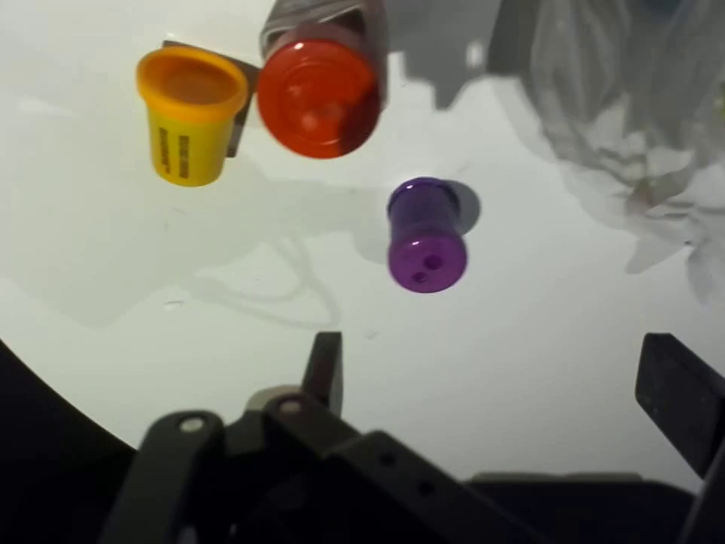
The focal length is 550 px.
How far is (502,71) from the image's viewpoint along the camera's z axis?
11.36 inches

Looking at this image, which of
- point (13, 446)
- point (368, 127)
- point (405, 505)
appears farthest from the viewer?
point (13, 446)

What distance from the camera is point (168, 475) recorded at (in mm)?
95

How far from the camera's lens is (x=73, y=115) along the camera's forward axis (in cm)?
31.5

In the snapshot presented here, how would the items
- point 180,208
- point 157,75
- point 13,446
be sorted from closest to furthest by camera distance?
point 157,75 → point 180,208 → point 13,446

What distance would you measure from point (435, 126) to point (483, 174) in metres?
0.045

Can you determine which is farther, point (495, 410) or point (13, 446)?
point (13, 446)

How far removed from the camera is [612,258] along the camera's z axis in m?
0.375

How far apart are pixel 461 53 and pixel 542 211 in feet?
0.385

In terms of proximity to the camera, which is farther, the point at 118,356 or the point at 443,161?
the point at 118,356

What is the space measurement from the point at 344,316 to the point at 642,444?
0.347 metres

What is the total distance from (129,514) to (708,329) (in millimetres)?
455

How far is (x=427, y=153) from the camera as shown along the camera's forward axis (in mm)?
322

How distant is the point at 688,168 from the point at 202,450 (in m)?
0.228

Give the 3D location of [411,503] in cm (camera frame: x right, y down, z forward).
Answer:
(0.7, 3.4, 8.1)

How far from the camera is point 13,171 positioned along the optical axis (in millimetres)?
340

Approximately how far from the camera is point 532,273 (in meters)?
0.386

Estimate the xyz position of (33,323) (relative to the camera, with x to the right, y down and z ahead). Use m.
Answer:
(-0.248, 0.039, 0.432)

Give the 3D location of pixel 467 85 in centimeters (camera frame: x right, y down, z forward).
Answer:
(5.6, -10.0, 29.4)

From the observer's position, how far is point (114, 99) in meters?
0.308

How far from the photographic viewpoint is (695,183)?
235 millimetres

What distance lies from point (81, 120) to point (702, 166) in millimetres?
316

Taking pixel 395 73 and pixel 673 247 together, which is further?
pixel 673 247
